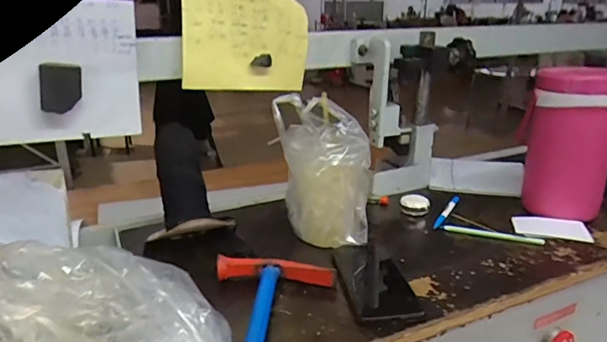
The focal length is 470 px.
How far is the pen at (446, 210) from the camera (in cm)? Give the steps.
Edge pixels: (458, 195), (434, 229)
Actual size parallel to the image plane ~ 6.9 cm
Apparent size = sqrt((458 - 434)**2 + (229 - 195)**2) = 42 px
Depth = focal length * actual size / apparent size = 470 * 6.9 / 42 = 77.2 cm
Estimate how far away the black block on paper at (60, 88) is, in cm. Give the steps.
Edge pixels: (60, 63), (60, 114)
Actual size parallel to the image plane ~ 6.8 cm
Apparent size = 114 - 63 = 51 px
Depth = focal length * actual size / apparent size = 470 * 6.8 / 51 = 62.7 cm
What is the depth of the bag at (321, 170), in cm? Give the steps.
Edge pixels: (315, 96), (336, 248)
Actual size parallel to the image plane ~ 22.0 cm
Apparent size = sqrt((336 - 315)**2 + (248 - 96)**2) = 153 px
Depth = focal length * actual size / apparent size = 470 * 22.0 / 153 = 67.6 cm
